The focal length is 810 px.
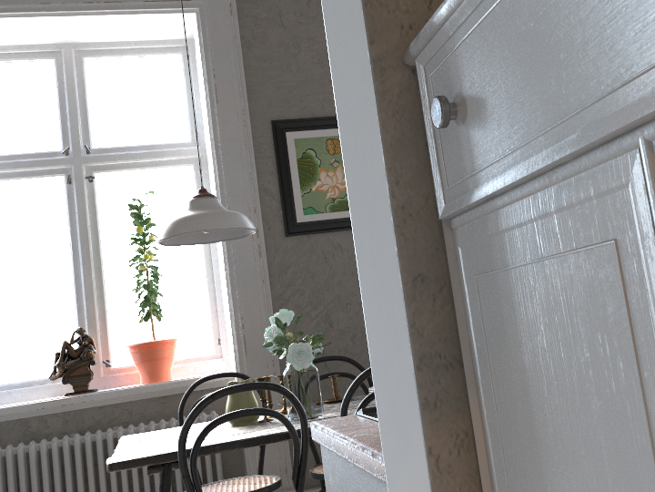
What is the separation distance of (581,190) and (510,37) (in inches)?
5.2

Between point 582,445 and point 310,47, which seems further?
point 310,47

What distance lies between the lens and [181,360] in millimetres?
4397

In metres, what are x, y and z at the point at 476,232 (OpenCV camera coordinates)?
(0.13, -0.01, 0.68)

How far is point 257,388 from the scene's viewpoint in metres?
2.48

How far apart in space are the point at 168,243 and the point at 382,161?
8.42 ft

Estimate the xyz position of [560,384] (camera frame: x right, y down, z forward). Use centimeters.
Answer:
(16, 10, 56)

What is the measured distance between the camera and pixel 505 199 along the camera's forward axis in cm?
61

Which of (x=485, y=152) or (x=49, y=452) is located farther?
(x=49, y=452)

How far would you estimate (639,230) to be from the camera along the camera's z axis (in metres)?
0.44

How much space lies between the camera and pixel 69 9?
4106mm

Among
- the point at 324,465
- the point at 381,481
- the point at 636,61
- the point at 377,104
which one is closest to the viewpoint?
the point at 636,61

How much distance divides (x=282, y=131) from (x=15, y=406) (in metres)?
1.85

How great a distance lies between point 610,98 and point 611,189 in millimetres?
55

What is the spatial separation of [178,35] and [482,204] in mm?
4138

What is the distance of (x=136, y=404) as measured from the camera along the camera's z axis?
4159 millimetres

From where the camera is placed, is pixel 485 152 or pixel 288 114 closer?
pixel 485 152

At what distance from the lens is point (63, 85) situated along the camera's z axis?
176 inches

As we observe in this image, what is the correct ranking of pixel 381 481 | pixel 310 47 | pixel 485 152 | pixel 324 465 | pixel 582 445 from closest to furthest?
pixel 582 445 < pixel 485 152 < pixel 381 481 < pixel 324 465 < pixel 310 47

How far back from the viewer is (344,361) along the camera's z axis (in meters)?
4.00

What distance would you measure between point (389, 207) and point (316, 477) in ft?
9.66

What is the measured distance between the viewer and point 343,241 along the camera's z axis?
4.23m

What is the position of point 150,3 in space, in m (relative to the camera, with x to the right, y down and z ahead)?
(-0.90, -1.25, 4.18)
